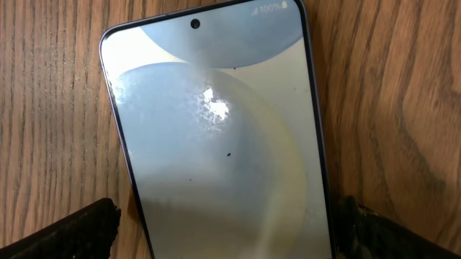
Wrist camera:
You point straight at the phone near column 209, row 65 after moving 0.7 centimetres left and 5.6 centimetres up.
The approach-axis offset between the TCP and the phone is 1.8 centimetres.
